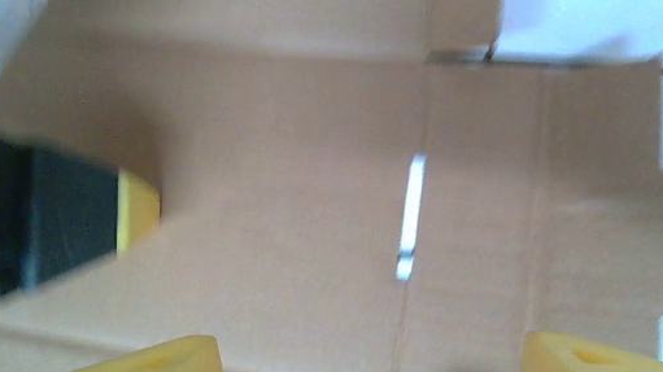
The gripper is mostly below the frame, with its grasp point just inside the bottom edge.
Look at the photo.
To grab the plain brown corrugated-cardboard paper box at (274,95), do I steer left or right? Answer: Left.
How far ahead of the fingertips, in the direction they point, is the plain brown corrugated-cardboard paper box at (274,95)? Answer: About 0.189 m.
